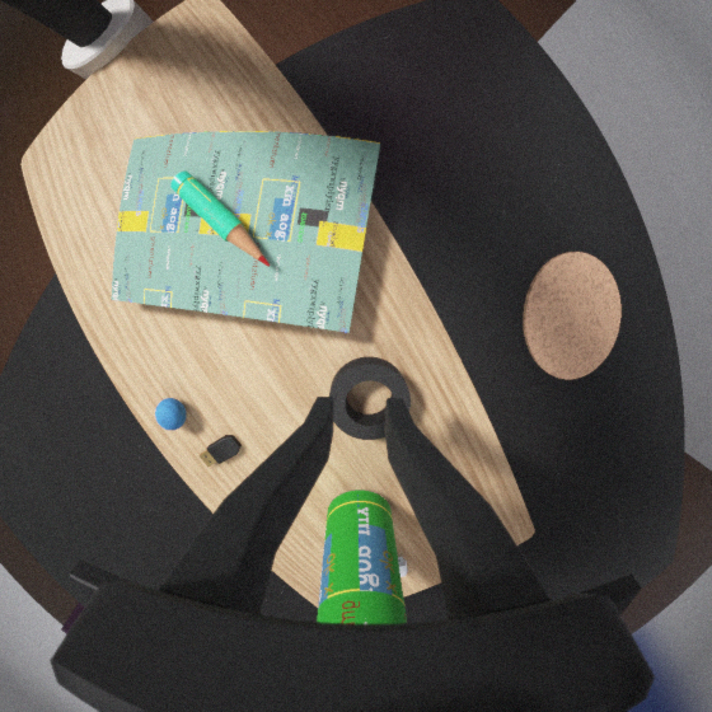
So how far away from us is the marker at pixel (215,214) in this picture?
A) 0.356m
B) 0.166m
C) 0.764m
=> B) 0.166m
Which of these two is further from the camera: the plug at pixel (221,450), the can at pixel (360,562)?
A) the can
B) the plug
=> B) the plug
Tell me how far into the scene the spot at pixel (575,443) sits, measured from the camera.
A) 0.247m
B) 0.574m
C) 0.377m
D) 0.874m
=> A) 0.247m
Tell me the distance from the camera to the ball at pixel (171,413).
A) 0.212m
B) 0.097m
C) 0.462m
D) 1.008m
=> A) 0.212m
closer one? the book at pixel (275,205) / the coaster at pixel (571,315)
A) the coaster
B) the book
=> B) the book
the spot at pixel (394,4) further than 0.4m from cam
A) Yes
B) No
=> A) Yes
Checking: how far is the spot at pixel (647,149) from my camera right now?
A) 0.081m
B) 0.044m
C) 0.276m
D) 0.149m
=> C) 0.276m
